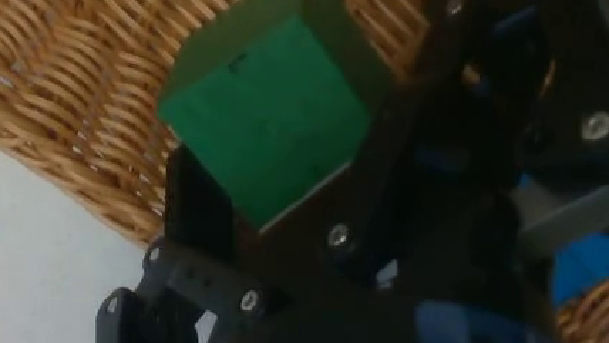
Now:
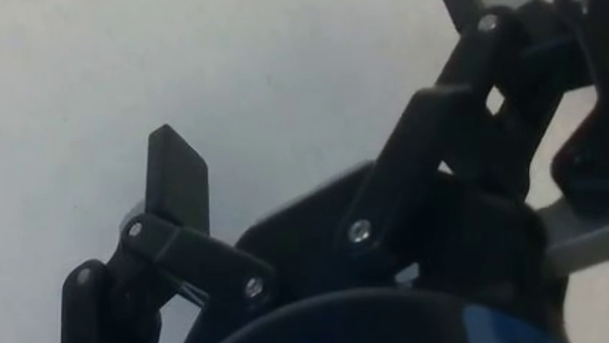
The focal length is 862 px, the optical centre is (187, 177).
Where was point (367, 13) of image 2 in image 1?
out of view
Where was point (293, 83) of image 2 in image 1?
out of view
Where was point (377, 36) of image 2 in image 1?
out of view
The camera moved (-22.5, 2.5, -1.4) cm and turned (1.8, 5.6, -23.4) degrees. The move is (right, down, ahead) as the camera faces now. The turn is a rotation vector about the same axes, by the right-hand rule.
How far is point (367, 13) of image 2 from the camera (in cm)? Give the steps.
Same point in image 1: out of view, so can't triangulate
Depth: about 35.1 cm
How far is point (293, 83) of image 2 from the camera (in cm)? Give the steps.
Same point in image 1: out of view, so can't triangulate
Depth: about 36.9 cm
